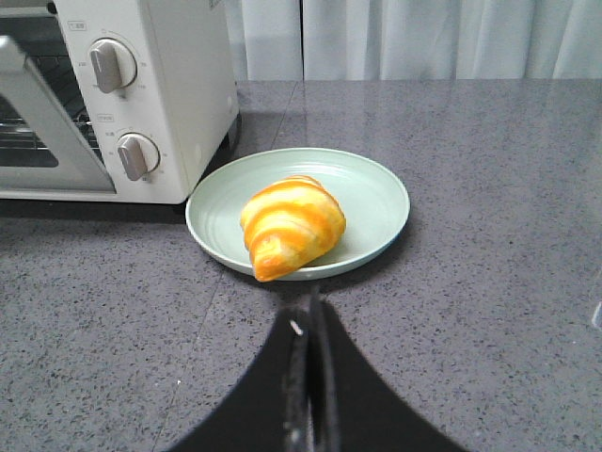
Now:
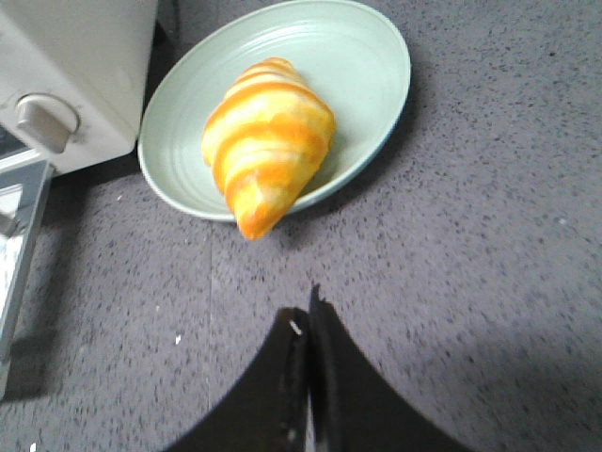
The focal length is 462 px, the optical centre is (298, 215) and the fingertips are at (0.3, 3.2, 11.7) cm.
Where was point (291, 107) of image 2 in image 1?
[319, 203]
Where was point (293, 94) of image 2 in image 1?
[324, 195]
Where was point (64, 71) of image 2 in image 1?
[169, 127]
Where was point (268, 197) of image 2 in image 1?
[284, 253]
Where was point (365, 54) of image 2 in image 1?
[377, 200]
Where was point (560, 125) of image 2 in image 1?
[506, 287]
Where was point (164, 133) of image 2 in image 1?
[207, 201]
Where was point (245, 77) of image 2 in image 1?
[291, 178]
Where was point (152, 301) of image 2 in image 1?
[152, 313]
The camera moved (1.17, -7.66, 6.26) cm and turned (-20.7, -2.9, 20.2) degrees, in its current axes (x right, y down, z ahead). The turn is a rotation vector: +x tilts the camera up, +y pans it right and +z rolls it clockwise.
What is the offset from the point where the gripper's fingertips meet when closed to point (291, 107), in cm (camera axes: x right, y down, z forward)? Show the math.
Same point in image 1: (319, 203)
Lens distortion: small
Without the rotation = (319, 203) rotated by (20.7, 2.9, -20.2) degrees = (308, 18)
Disparity in y = 18 − 107 = -89 px
Pixels from centre = 18 − 215 = -197 px
Depth = (focal length × move down − pixels from centre × move ahead) / disparity = (462 × (-7.66) − (-197) × 6.26) / (-89) = (-3538.92 − (-1233.22)) / (-89) = -2305.7 / (-89) = 25.9 cm
Right of the camera = (x − centre x) × depth / focal length = (291 − 298) × 25.9 / 462 = -0.4 cm
Down from the camera = (y − centre y) × depth / focal length = (107 − 215) × 25.9 / 462 = -6.1 cm
Offset = (right, down, depth) − fingertips = (-0.4, -6.1, 25.9) − (0.3, 3.2, 11.7) = (-0.7, -9.3, 14.2) cm
Between the fingers? no
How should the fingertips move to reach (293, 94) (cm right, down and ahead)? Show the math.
Same point in image 1: (324, 195)
Lens distortion: small
Without the rotation = (324, 195) rotated by (20.7, 2.9, -20.2) degrees = (310, 7)
Disparity in y = 7 − 94 = -87 px
Pixels from centre = 7 − 215 = -208 px
Depth = (focal length × move down − pixels from centre × move ahead) / disparity = (462 × (-7.66) − (-208) × 6.26) / (-87) = (-3538.92 − (-1302.08)) / (-87) = -2236.84 / (-87) = 25.7 cm
Right of the camera = (x − centre x) × depth / focal length = (293 − 298) × 25.7 / 462 = -0.3 cm
Down from the camera = (y − centre y) × depth / focal length = (94 − 215) × 25.7 / 462 = -6.7 cm
Offset = (right, down, depth) − fingertips = (-0.3, -6.7, 25.7) − (0.3, 3.2, 11.7) = (-0.6, -9.9, 14.0) cm
Between the fingers? no
